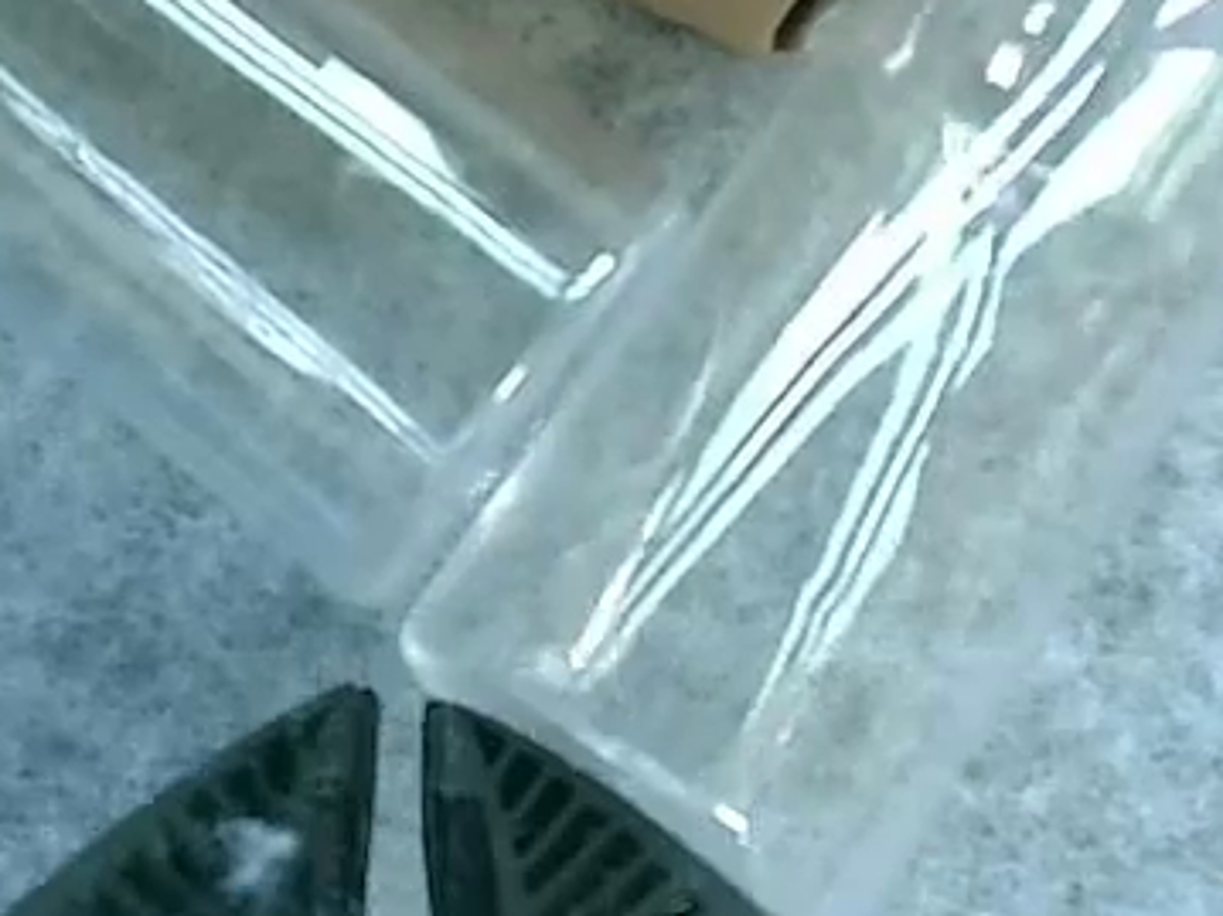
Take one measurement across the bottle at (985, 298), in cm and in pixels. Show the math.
Actual span ≈ 4.8 cm
Edges: (758, 150), (1163, 414)
Apparent span = √((1163 - 758)² + (414 - 150)²) = 483 px
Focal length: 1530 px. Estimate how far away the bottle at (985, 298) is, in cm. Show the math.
Distance = focal length × actual span / apparent span = 1530 × 4.8 / 483 = 15.2 cm
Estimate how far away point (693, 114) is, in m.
0.150
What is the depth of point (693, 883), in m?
0.102
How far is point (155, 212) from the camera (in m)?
0.142
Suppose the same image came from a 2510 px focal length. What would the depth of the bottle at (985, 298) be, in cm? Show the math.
Distance = focal length × actual span / apparent span = 2510 × 4.8 / 483 = 24.9 cm
